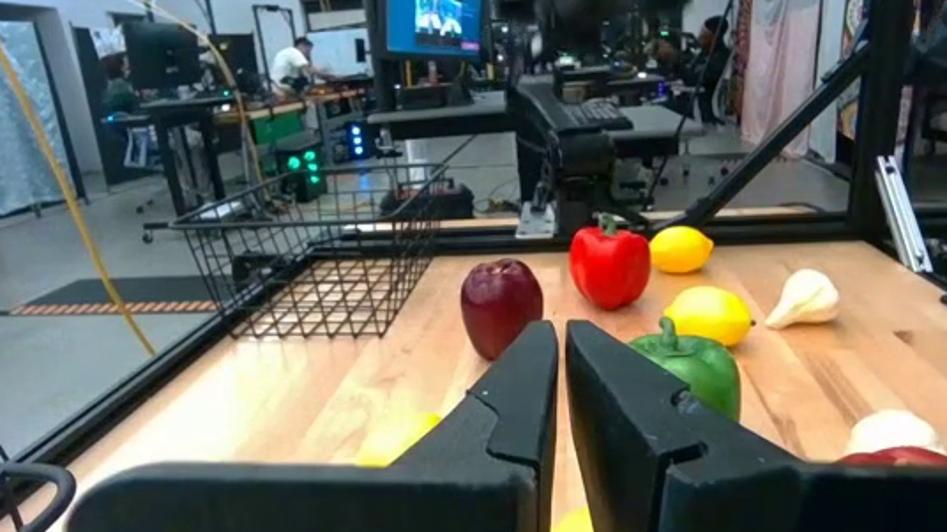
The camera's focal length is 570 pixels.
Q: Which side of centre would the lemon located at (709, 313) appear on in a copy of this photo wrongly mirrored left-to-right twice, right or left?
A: right
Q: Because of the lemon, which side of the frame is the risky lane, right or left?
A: right
